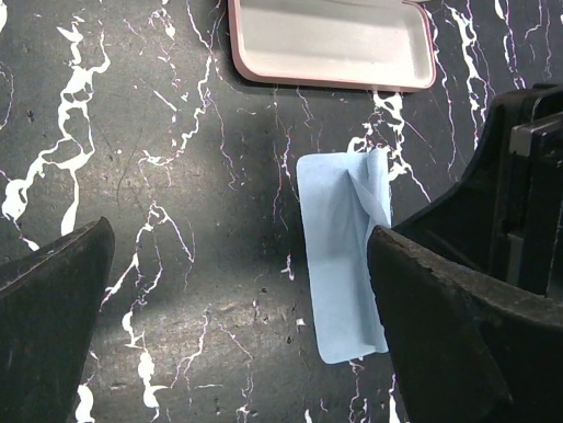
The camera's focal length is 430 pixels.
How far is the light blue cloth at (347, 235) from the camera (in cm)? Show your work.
Actual size ≈ 13.5 cm
Opposite edges: (341, 154), (357, 356)
Size in pixels = √((357 − 341)² + (356 − 154)²) = 203 px
Depth = focal length × actual size / size in pixels = 430 × 13.5 / 203 = 28.6 cm
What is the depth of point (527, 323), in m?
0.066
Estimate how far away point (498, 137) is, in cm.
16.2
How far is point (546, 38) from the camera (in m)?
0.414
